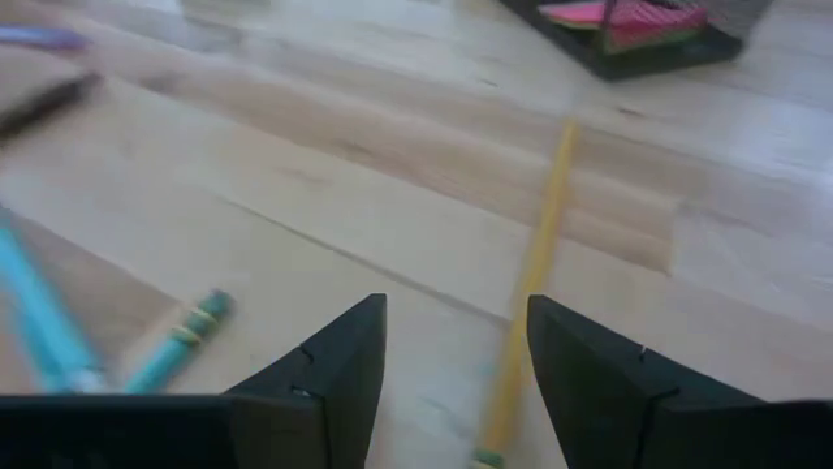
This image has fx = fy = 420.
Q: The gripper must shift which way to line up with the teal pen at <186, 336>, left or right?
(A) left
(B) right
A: A
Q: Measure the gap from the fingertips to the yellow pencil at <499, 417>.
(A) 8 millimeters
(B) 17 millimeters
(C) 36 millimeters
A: C
